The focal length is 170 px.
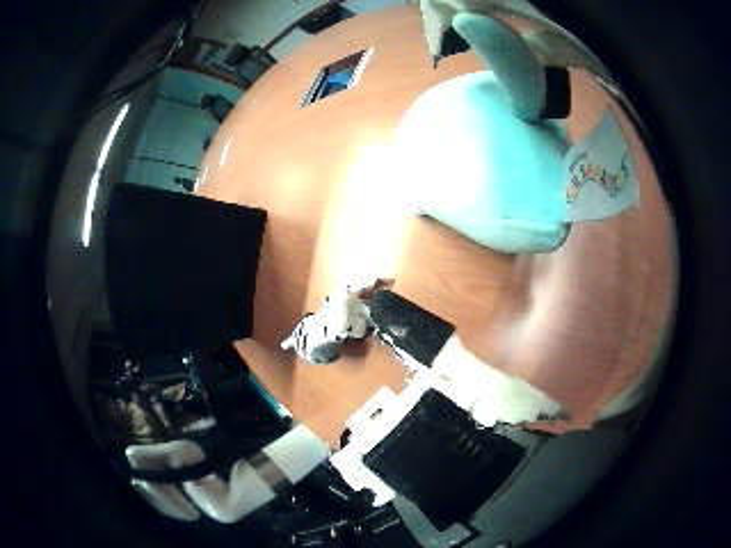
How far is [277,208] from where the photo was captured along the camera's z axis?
0.277 metres

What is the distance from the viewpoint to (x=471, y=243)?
0.423ft

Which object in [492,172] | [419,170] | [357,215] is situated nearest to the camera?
[492,172]

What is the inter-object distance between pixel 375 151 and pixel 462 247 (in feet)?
0.479

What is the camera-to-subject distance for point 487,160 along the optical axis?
0.223ft

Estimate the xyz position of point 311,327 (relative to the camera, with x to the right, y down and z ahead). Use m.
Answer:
(-0.046, 0.056, 0.157)

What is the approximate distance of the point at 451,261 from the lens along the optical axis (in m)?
0.138

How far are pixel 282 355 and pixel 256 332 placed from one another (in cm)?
9.5

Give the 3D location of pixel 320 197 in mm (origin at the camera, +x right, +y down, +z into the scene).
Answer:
(-53, -98, 221)

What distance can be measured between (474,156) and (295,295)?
252mm

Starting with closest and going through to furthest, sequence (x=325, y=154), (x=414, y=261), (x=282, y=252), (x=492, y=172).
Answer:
1. (x=492, y=172)
2. (x=414, y=261)
3. (x=325, y=154)
4. (x=282, y=252)

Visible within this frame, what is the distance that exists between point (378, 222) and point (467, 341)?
142 mm

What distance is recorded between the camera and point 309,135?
0.246 m

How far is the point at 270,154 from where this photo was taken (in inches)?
12.39

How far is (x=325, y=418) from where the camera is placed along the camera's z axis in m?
0.212

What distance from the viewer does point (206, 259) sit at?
0.220 m

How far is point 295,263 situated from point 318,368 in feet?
0.506

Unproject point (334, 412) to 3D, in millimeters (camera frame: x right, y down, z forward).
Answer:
(-36, 206, 202)

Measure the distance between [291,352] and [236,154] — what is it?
0.713m

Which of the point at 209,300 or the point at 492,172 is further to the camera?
the point at 209,300

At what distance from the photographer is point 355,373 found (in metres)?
0.185

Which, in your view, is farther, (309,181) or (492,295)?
(309,181)

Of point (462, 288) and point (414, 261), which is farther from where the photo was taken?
point (414, 261)
